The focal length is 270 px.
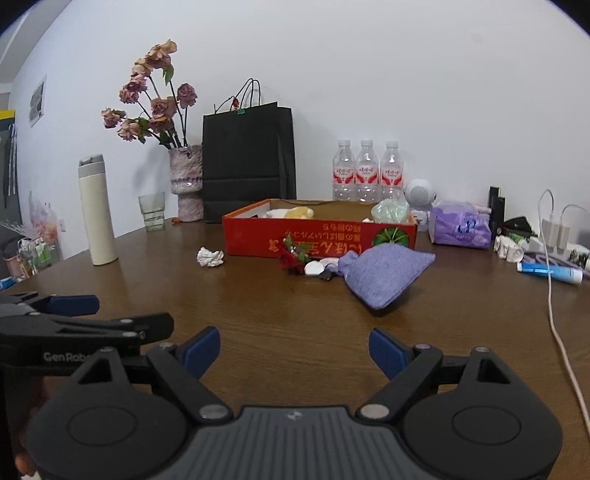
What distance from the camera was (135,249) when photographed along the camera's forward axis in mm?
555

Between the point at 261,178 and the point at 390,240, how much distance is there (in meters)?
0.408

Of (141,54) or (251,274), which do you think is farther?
(141,54)

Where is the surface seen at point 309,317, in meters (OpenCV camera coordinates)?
(0.015, 0.055, 0.291)

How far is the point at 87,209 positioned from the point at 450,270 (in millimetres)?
677

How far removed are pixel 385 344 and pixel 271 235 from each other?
35.4cm

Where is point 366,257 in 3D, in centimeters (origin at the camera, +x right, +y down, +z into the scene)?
(8.6, -1.0, 32.5)

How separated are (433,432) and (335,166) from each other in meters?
0.697

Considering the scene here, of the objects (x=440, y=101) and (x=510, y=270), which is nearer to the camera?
(x=510, y=270)

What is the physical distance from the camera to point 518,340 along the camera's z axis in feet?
0.700

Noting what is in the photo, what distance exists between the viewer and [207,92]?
0.744 metres

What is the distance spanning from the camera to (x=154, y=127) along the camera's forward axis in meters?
0.631

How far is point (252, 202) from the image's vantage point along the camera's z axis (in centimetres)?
70.9

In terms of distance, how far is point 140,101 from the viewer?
80.9 cm

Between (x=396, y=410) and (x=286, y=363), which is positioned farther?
(x=286, y=363)

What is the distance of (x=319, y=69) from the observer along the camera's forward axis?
2.049 feet

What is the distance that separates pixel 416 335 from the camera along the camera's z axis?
24.8 centimetres
